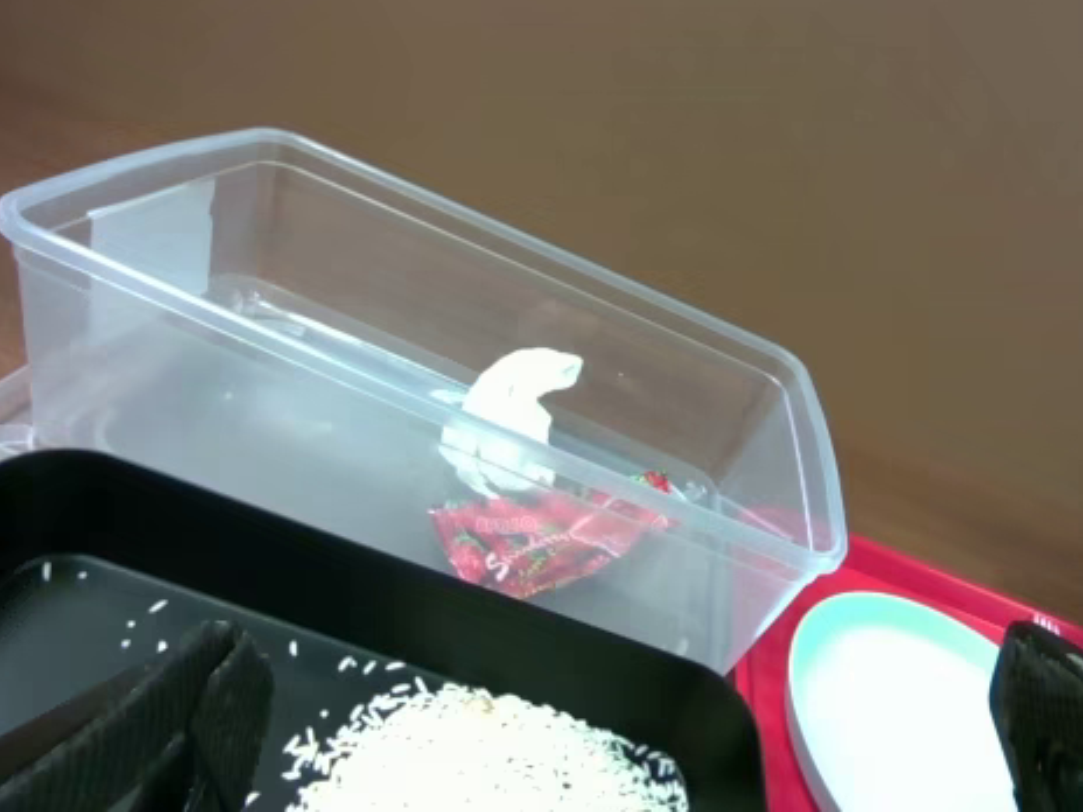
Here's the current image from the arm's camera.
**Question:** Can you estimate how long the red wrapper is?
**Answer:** 73 mm.

